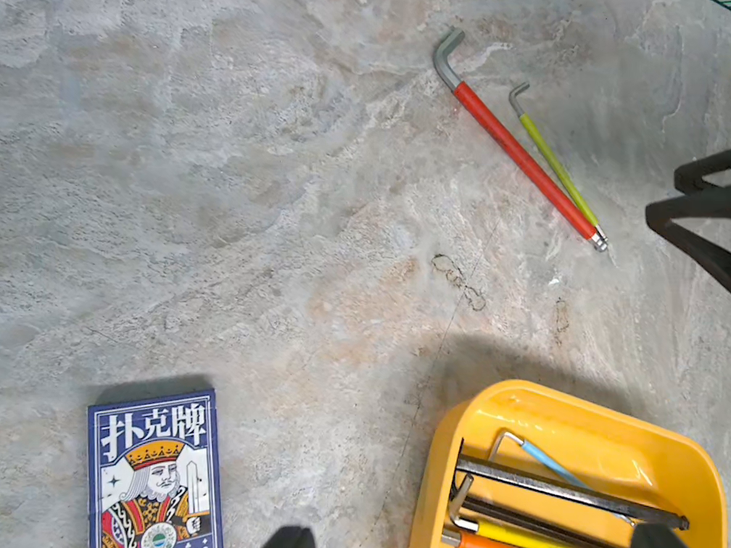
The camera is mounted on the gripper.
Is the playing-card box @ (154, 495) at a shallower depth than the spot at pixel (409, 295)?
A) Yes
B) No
A
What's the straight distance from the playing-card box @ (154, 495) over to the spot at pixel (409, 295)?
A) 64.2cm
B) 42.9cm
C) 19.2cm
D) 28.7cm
C
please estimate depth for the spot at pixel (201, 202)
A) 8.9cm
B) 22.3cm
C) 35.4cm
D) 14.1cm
C
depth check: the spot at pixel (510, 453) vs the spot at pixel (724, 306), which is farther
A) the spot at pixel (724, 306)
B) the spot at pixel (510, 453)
A
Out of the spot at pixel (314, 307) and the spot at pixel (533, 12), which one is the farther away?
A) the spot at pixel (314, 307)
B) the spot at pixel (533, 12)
B
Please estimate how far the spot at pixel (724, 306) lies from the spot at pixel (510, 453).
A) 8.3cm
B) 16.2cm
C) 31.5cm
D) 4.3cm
C
